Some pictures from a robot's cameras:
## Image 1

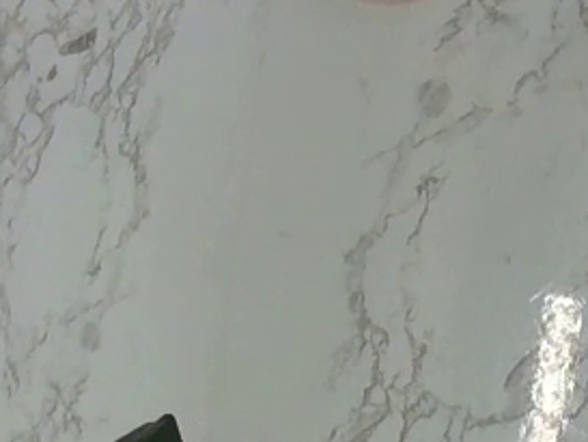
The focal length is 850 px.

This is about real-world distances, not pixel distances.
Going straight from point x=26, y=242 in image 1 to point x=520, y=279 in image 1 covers 25.7 centimetres.
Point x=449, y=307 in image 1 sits 28.0 centimetres from the camera.
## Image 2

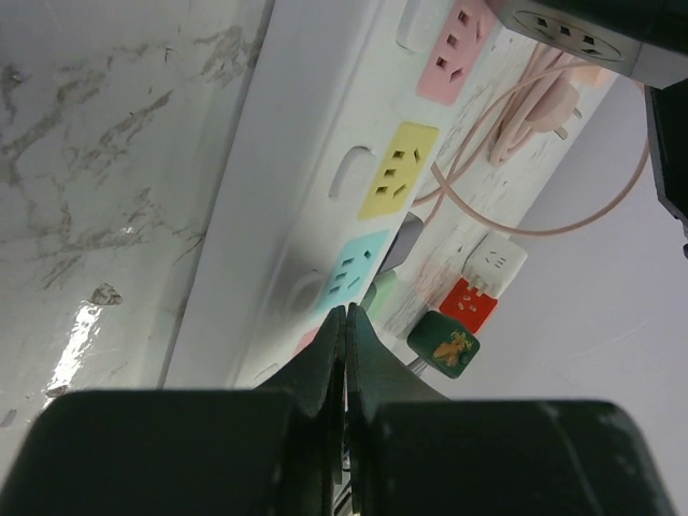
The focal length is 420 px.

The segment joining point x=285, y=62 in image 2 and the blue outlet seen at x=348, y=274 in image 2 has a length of 7.8 centimetres.
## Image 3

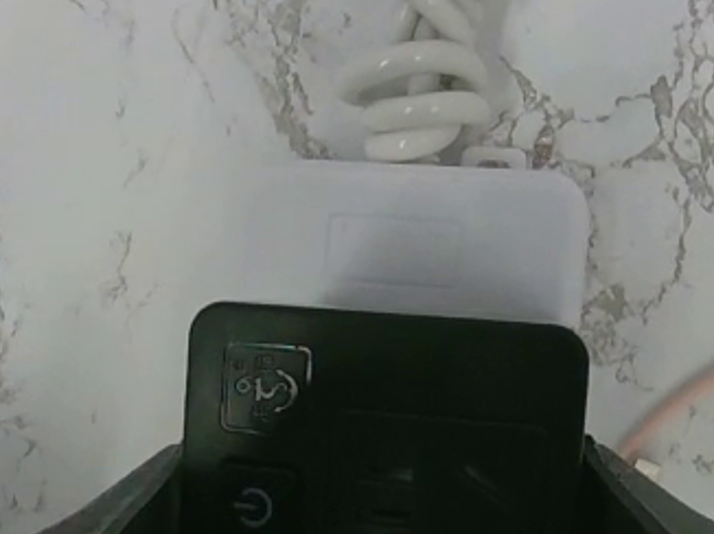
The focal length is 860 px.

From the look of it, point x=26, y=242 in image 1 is 42.8 centimetres from the camera.
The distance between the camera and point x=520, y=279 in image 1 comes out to 26.5 centimetres.
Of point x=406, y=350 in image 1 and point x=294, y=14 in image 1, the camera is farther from point x=294, y=14 in image 1.
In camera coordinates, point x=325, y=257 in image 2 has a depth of 13.4 centimetres.
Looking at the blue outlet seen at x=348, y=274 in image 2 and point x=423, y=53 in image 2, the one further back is the blue outlet seen at x=348, y=274 in image 2.
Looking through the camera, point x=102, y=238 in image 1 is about 39.4 centimetres away.
